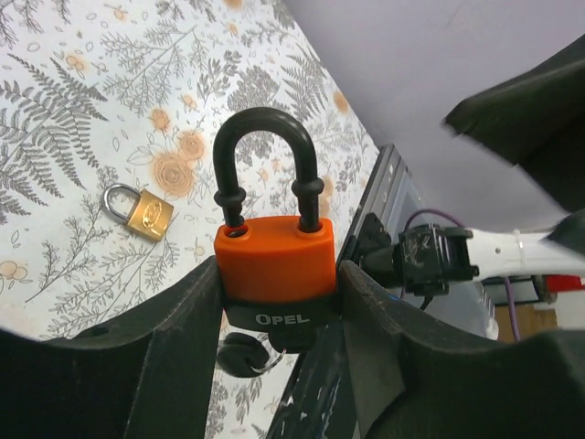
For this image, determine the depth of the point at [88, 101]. 30.1 centimeters
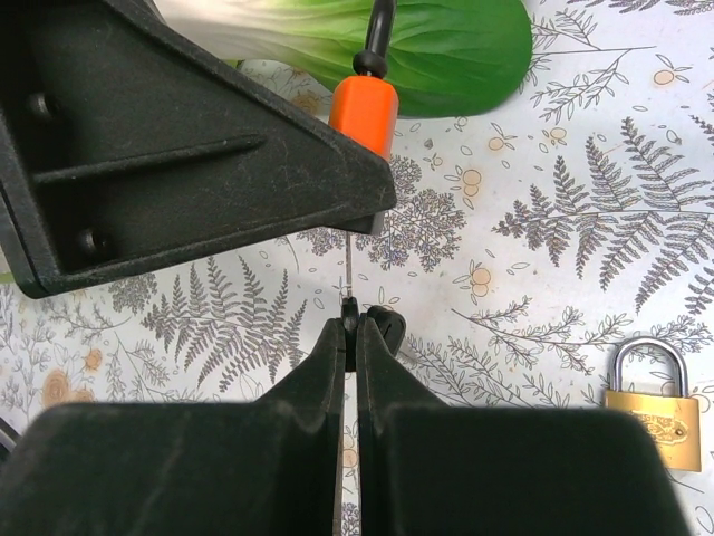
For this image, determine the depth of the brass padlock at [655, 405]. 19.6 centimeters
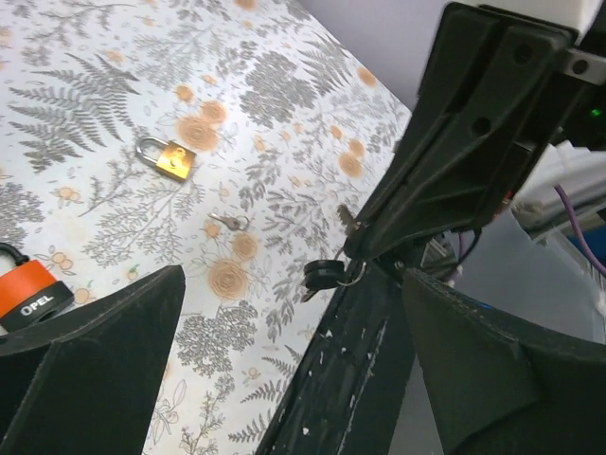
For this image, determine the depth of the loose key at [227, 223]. 39.3 centimeters
